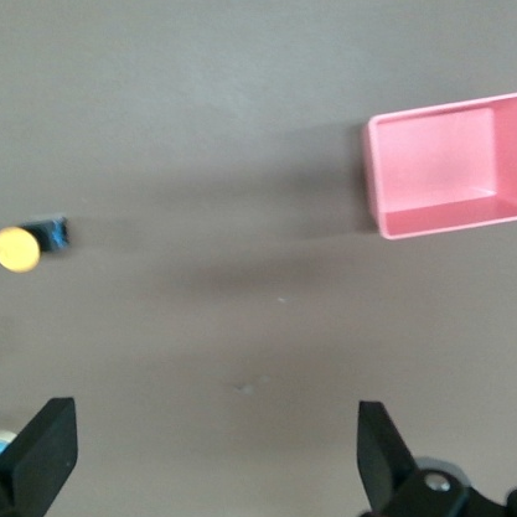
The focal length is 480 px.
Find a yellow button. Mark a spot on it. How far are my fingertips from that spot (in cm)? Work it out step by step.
Where the fingertips would meet: pixel (222, 413), depth ≈ 16.4 cm
Yellow button: pixel (17, 252), depth ≈ 41.7 cm
Ahead = object depth - fingertip depth = 41.7 - 16.4 = 25.3 cm
Right of the fingertips ≈ -19.5 cm
Down from the fingertips ≈ -4.8 cm
Straight-line distance = √(ahead² + right² + down²) = √(25.3² + (-19.5)² + (-4.8)²) = 32.3 cm
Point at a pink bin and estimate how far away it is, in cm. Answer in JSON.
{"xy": [458, 165], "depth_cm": 47.9}
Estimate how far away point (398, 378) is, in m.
0.53
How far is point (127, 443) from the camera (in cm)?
54.7
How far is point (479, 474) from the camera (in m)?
0.56
